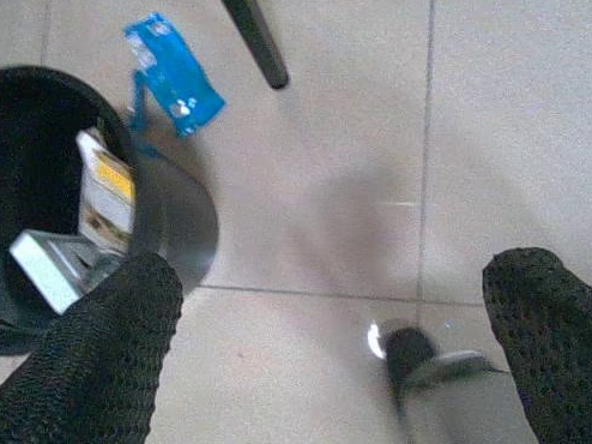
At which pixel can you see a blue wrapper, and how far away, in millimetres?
(x=174, y=73), 597 mm
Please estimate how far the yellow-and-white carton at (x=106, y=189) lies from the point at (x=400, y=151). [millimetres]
I'd say 331 mm.
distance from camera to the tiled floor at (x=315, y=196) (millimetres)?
591 mm.
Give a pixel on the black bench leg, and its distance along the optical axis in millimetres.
(x=246, y=21), 448 mm
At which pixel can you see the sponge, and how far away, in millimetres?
I don't see any sponge in this image.
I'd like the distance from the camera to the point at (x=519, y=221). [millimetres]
546 mm from the camera.
